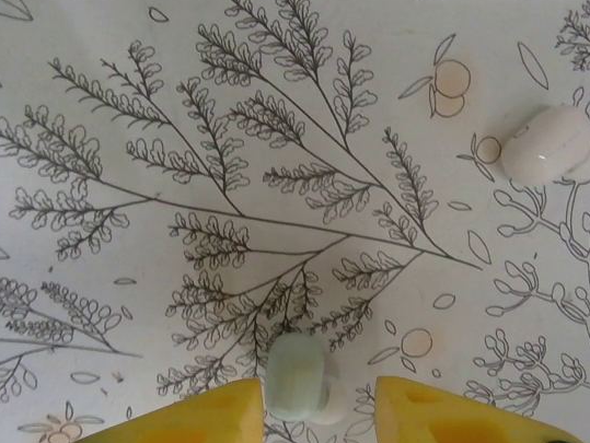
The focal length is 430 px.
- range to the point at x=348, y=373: 11.5 centimeters
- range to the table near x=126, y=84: 9.6 centimeters
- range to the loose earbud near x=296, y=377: 10.1 centimeters
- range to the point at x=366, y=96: 10.2 centimeters
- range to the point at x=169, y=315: 10.7 centimeters
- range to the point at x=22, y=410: 10.7 centimeters
